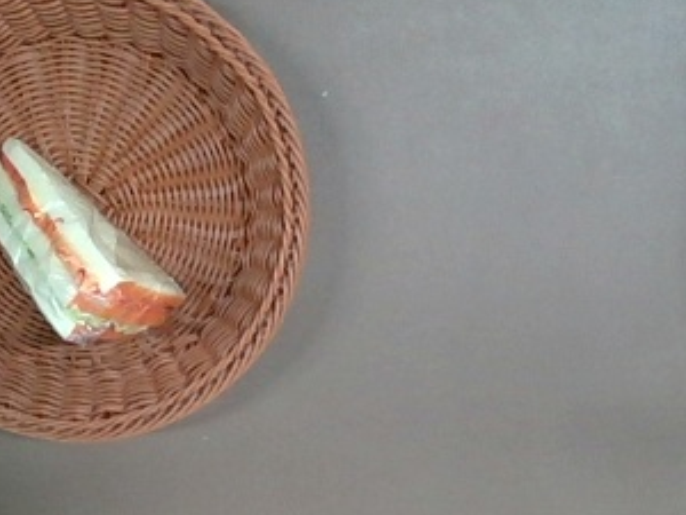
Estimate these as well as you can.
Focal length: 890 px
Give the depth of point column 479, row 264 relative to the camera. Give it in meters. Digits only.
0.627
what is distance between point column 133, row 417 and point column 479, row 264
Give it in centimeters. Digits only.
25.6
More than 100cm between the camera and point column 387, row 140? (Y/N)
N
